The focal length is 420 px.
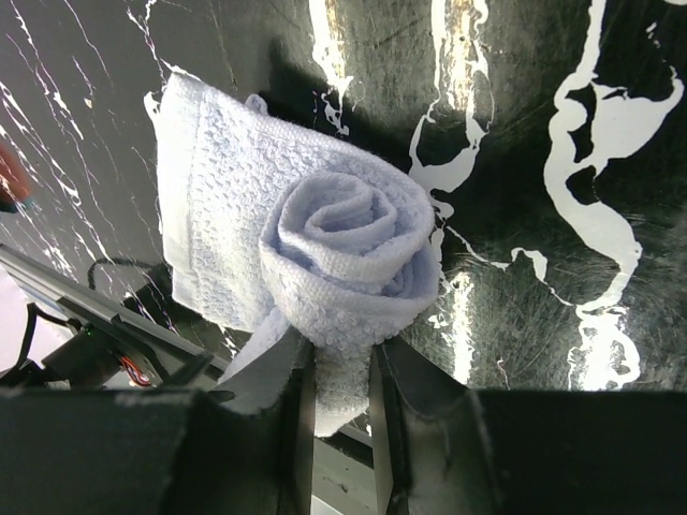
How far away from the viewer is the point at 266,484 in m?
0.06

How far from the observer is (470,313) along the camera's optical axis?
0.15 metres

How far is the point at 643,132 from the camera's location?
3.52 inches

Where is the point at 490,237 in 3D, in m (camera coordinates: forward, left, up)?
(0.126, -0.043, 0.007)

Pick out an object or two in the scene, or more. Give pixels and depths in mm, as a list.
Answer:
- white towel (344,247): 107 mm

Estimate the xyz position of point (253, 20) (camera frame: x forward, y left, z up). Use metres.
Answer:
(0.128, 0.029, 0.074)

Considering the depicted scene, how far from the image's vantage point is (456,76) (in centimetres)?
10.4

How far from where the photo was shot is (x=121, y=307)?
402 mm

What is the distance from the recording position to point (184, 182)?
5.89 inches

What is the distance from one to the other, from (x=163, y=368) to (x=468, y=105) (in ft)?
1.38

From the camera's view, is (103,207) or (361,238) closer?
(361,238)

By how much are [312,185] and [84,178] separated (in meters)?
0.23

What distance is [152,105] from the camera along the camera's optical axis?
0.600 ft

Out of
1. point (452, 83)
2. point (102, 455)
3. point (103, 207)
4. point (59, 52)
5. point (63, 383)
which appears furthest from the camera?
point (63, 383)

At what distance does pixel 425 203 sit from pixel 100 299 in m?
0.42

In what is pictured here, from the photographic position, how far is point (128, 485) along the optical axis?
30mm

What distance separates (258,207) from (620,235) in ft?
0.35

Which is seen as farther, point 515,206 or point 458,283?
point 458,283
